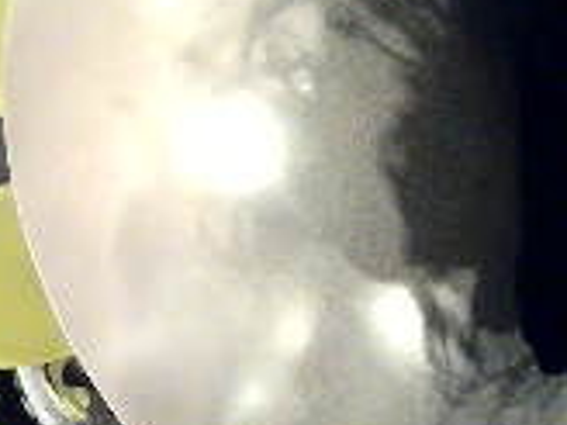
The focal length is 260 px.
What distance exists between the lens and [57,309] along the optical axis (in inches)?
4.22

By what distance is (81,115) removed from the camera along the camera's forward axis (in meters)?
0.084

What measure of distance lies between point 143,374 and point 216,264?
7.9 cm

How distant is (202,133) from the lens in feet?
0.253

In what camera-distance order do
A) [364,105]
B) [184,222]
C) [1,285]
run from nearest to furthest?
[364,105], [184,222], [1,285]

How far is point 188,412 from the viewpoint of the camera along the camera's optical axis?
0.100 meters

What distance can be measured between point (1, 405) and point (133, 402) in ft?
5.397

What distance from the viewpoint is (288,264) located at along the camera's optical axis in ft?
0.256

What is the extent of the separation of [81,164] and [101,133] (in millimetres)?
19

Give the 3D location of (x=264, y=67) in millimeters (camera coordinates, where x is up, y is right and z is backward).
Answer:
(41, -3, -70)

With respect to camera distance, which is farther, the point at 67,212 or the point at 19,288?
the point at 19,288

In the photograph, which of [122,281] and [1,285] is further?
[1,285]

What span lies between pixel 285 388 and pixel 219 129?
3.70 inches

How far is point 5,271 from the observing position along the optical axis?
1.144 ft

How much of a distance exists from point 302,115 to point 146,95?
2.16 inches

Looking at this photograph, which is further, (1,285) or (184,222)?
(1,285)

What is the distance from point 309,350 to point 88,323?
113 mm

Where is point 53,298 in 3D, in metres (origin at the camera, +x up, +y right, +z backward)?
(-0.053, -0.130, -0.106)

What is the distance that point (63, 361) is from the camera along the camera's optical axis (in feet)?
2.582

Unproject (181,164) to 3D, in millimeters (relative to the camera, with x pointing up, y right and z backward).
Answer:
(16, -33, -80)

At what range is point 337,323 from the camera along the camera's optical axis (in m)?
0.079

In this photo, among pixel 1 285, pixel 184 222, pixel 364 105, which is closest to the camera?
pixel 364 105

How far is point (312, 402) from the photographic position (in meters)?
0.086
